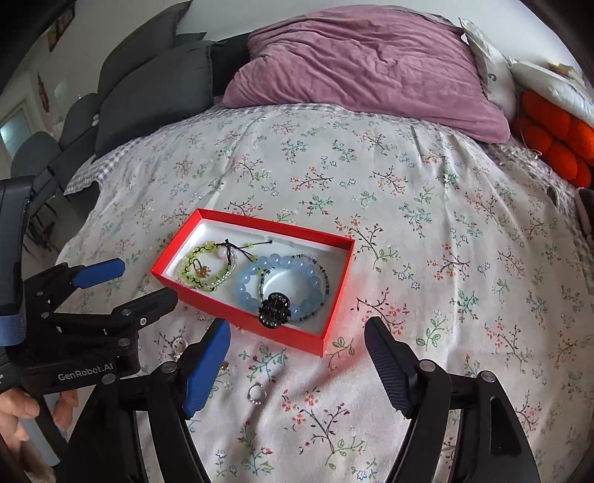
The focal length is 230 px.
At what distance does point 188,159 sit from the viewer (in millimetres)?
390

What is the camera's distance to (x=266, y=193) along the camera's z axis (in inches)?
12.50

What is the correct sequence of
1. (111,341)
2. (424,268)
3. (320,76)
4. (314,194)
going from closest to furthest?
(111,341) → (424,268) → (314,194) → (320,76)

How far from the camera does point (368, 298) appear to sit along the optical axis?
220 mm

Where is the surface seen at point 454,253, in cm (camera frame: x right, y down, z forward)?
(18.7, -0.9, 22.9)

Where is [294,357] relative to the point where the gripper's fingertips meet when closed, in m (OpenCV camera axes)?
(-0.004, 0.049, 0.062)

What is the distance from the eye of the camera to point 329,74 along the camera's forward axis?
436 millimetres

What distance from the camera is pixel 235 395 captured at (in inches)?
6.89

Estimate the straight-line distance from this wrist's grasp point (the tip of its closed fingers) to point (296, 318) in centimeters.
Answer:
5.1

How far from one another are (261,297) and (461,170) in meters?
0.355

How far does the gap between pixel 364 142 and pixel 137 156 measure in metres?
0.600

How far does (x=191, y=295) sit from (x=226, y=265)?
46 mm

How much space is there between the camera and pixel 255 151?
357 mm

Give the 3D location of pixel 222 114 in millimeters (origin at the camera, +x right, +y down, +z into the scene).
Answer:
(-214, -416, 528)

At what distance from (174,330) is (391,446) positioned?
0.785 feet

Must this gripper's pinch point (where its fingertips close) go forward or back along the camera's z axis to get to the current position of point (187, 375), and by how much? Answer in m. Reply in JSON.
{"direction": "back", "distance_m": 0.059}

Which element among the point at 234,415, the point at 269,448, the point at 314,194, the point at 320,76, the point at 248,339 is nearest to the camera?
the point at 269,448

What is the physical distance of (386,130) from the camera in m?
0.348

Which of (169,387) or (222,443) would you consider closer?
(169,387)

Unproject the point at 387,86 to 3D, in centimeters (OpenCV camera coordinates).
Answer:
(21.9, -43.0, 40.9)

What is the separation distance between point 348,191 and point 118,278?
1.163 ft

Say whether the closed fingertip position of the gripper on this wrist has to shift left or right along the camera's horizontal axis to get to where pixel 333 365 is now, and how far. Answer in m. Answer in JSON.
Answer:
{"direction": "right", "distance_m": 0.030}

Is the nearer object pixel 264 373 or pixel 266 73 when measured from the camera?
pixel 264 373

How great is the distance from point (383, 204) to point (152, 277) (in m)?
0.316

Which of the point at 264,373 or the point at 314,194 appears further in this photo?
the point at 314,194

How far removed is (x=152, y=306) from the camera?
0.410ft

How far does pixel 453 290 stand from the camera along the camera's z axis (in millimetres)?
204
